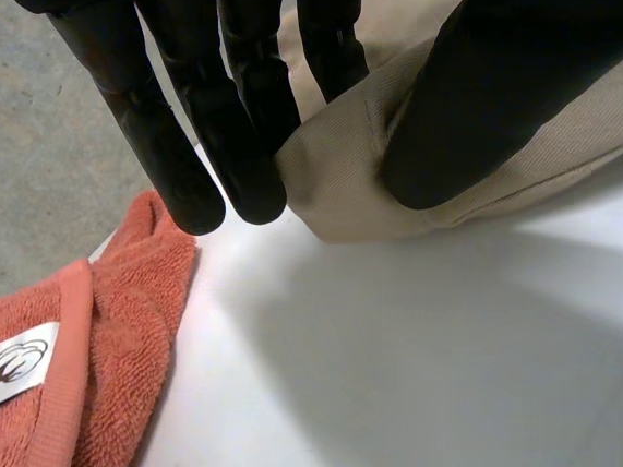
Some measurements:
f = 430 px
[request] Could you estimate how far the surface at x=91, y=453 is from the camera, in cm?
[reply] 14.7 centimetres
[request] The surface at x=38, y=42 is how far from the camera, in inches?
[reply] 18.4 inches
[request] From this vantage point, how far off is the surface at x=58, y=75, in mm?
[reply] 481 millimetres
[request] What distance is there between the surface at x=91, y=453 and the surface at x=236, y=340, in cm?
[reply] 6.2 centimetres
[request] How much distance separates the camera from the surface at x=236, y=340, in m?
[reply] 0.175 metres
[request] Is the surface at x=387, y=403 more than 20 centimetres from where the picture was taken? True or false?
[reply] false
